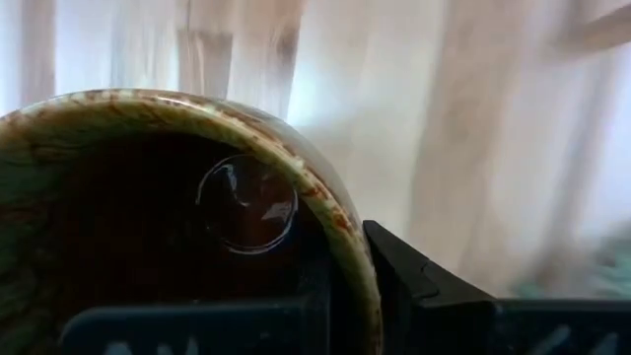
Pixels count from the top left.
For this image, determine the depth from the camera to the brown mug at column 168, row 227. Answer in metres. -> About 0.13 metres.
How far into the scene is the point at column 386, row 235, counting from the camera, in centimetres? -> About 9 centimetres.
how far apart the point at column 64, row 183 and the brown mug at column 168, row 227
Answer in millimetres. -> About 47 millimetres.
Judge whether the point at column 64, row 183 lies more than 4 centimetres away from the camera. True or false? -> True.
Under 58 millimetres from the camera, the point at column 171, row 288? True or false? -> False.
